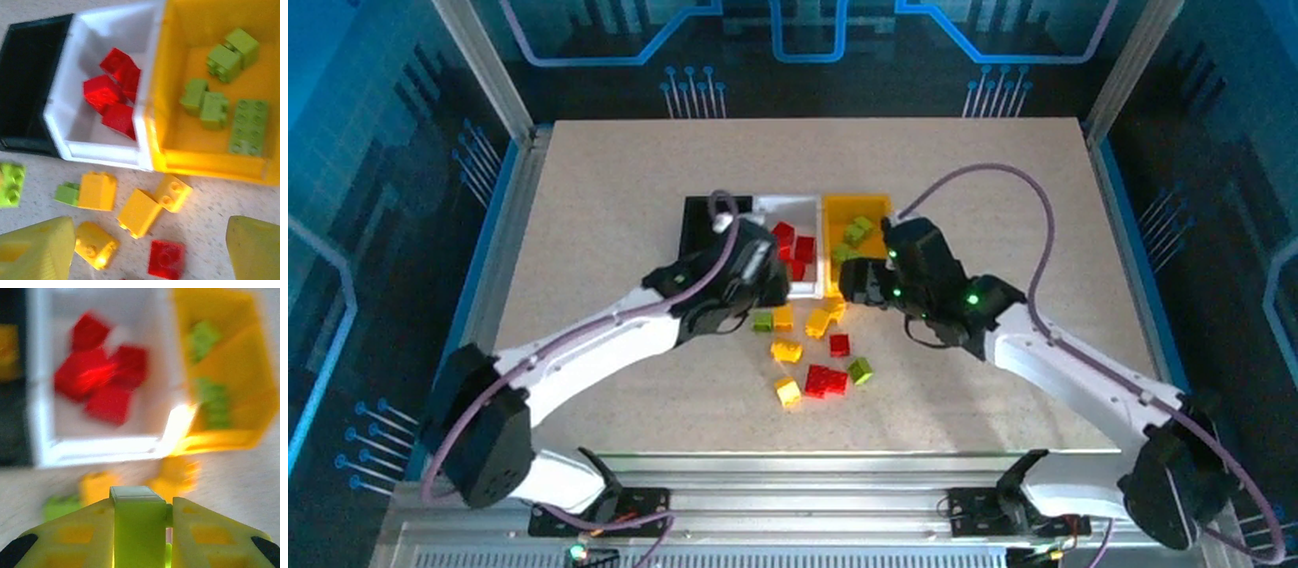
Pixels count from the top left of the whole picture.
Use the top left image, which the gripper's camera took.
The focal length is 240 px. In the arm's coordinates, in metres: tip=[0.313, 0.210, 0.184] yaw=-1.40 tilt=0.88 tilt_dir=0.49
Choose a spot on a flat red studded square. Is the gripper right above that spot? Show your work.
Flat red studded square: pixel (164, 258)
Going straight down, the gripper lands at: (208, 229)
Error right in the picture ~ -0.042 m
Error up in the picture ~ -0.027 m
Picture right, in the arm's axes = (cos(yaw), sin(yaw)) = (cos(-1.40), sin(-1.40)) = (0.170, -0.985)
Picture up, in the arm's axes = (-sin(yaw), cos(yaw)) = (0.985, 0.170)
Move = error right * picture right + error up * picture up = -0.042 * (0.170, -0.985) + (-0.027) * (0.985, 0.170) = (-0.034, 0.037) m
Target = tip + move = (0.313, 0.210) + (-0.034, 0.037) = (0.279, 0.247) m
Distance to move = sqrt((-0.034)**2 + 0.037**2) = 0.050 m
Lined up (within 0.02 m)? 0.050 >= 0.02, so no
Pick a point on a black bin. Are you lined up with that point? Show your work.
Black bin: pixel (24, 96)
Going straight down, the gripper lands at: (208, 229)
Error right in the picture ~ -0.256 m
Error up in the picture ~ 0.193 m
Picture right, in the arm's axes = (cos(yaw), sin(yaw)) = (cos(-1.40), sin(-1.40)) = (0.170, -0.985)
Picture up, in the arm's axes = (-sin(yaw), cos(yaw)) = (0.985, 0.170)
Move = error right * picture right + error up * picture up = -0.256 * (0.170, -0.985) + 0.193 * (0.985, 0.170) = (0.147, 0.285) m
Target = tip + move = (0.313, 0.210) + (0.147, 0.285) = (0.460, 0.495) m
Distance to move = sqrt(0.147**2 + 0.285**2) = 0.321 m
Lined up (within 0.02 m)? 0.321 >= 0.02, so no
